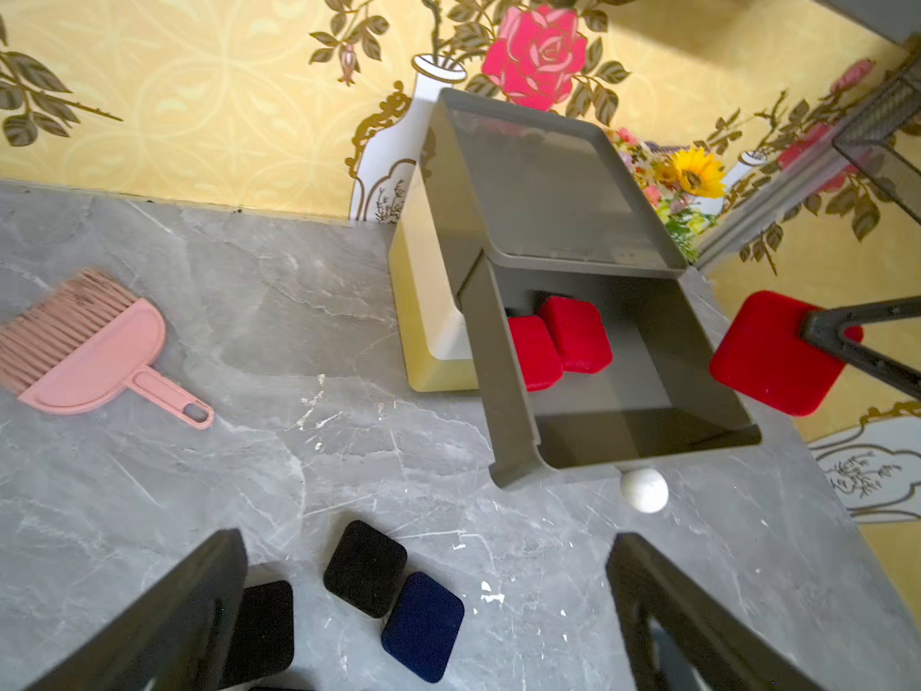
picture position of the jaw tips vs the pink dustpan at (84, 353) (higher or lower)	Lower.
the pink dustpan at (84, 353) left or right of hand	Left.
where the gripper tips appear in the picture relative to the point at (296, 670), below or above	Above.
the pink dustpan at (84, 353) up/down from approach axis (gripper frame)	Down 83 millimetres.
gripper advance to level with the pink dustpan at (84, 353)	241 millimetres.
